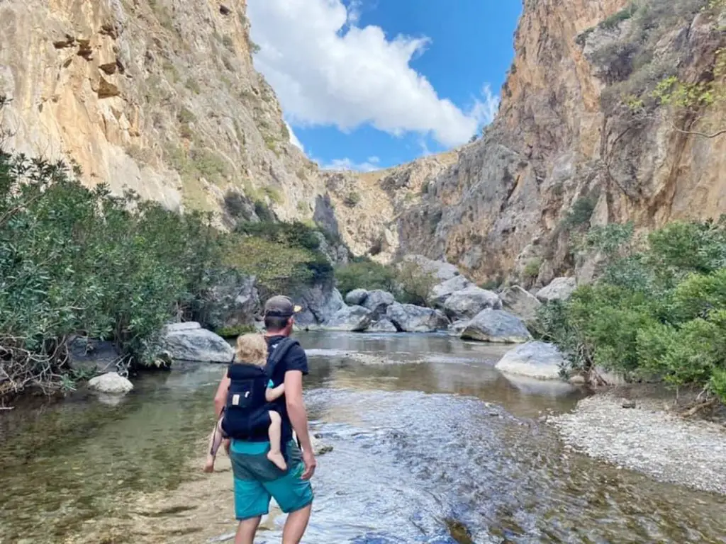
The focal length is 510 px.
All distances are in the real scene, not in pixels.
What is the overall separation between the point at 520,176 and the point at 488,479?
7590 centimetres

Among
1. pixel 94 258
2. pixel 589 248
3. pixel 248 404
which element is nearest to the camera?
pixel 248 404

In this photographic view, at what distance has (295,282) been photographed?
53.7m

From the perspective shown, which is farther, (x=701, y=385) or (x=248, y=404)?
(x=701, y=385)

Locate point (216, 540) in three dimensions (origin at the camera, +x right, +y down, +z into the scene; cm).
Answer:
(-147, 270, 514)

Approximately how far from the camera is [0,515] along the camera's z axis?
221 inches

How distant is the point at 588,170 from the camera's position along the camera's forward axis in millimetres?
56500

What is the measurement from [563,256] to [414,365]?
40096 millimetres

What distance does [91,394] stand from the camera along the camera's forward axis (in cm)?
1332

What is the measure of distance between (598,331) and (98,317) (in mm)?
14264

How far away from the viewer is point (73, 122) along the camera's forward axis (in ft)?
119

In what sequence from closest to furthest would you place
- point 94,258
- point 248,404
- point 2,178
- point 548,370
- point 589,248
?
point 248,404 < point 2,178 < point 94,258 < point 548,370 < point 589,248

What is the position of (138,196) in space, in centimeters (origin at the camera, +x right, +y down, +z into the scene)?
(-1388, -467, 3172)

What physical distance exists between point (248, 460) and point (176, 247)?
85.4 feet

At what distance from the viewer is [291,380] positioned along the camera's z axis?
3.84 m

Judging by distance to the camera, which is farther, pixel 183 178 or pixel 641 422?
pixel 183 178

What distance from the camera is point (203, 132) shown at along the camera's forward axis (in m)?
60.7

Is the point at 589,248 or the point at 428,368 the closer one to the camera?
the point at 428,368

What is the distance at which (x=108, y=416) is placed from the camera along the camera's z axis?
11039 mm

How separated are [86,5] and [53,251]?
36.0 meters

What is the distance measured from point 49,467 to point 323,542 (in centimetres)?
466

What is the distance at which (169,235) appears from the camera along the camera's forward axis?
27.5m

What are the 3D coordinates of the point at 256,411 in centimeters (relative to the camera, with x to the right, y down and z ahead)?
(-80, 104, 384)
